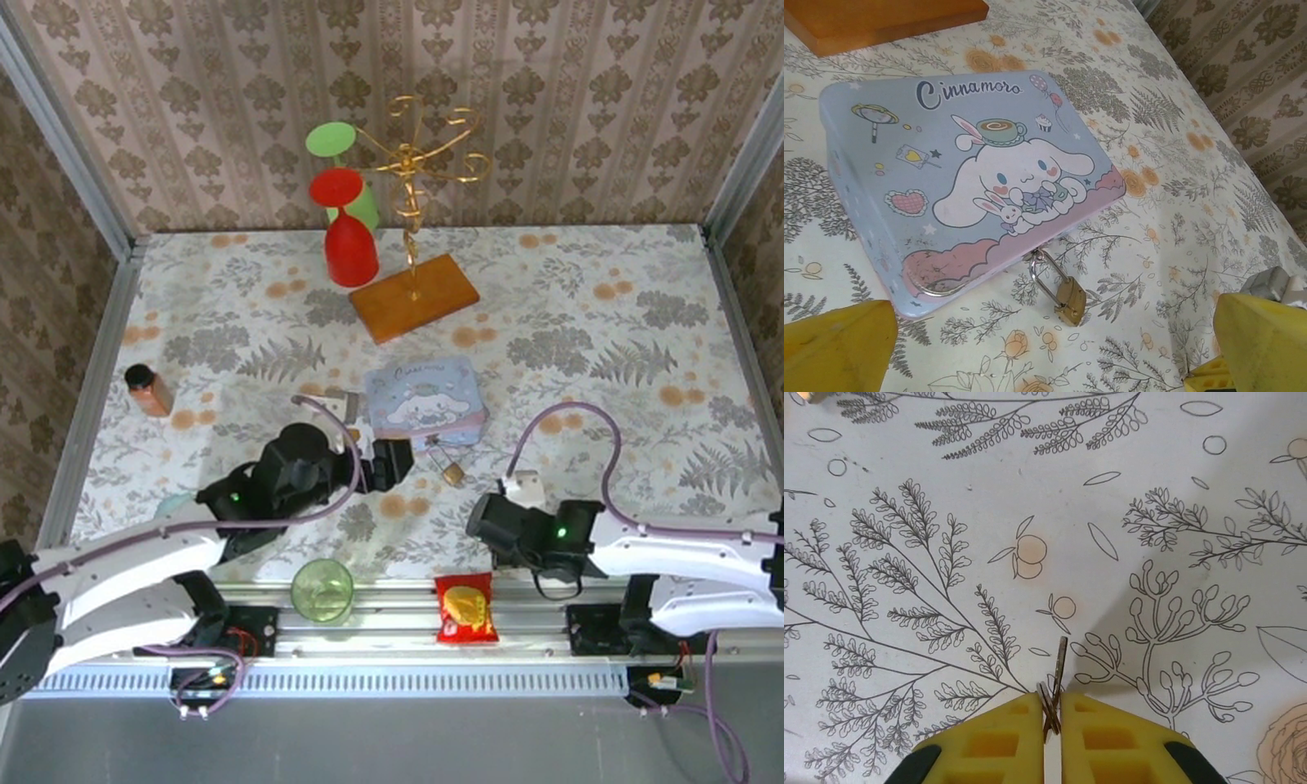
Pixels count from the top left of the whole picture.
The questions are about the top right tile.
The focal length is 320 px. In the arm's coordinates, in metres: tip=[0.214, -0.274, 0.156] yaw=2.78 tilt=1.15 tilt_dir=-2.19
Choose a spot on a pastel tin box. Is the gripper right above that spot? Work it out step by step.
Pastel tin box: pixel (946, 188)
Where the gripper would land: (938, 370)
Offset right in the image: about -0.029 m, after correcting for the viewing angle (in raw pixels, the point is right of the landing spot)
Offset up in the image: about 0.078 m
Image right, in the arm's axes = (cos(yaw), sin(yaw)) = (cos(2.78), sin(2.78)) = (-0.935, 0.354)
Image up, in the arm's axes = (-sin(yaw), cos(yaw)) = (-0.354, -0.935)
Move = offset right * image right + offset up * image up = -0.029 * (-0.935, 0.354) + 0.078 * (-0.354, -0.935) = (0.000, -0.083) m
Target = tip + move = (0.214, -0.274) + (0.000, -0.083) = (0.214, -0.357) m
Length of the move = sqrt(0.000^2 + (-0.083)^2) = 0.083 m
Lined up (within 0.02 m)? 0.083 >= 0.02, so no
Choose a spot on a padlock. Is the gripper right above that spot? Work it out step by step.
Padlock: pixel (1068, 299)
Where the gripper would land: (938, 370)
Offset right in the image: about 0.081 m
Offset up in the image: about 0.050 m
Image right, in the arm's axes = (cos(yaw), sin(yaw)) = (cos(2.78), sin(2.78)) = (-0.935, 0.354)
Image up, in the arm's axes = (-sin(yaw), cos(yaw)) = (-0.354, -0.935)
Move = offset right * image right + offset up * image up = 0.081 * (-0.935, 0.354) + 0.050 * (-0.354, -0.935) = (-0.093, -0.018) m
Target = tip + move = (0.214, -0.274) + (-0.093, -0.018) = (0.121, -0.292) m
Length of the move = sqrt((-0.093)^2 + (-0.018)^2) = 0.095 m
Lined up (within 0.02 m)? 0.095 >= 0.02, so no
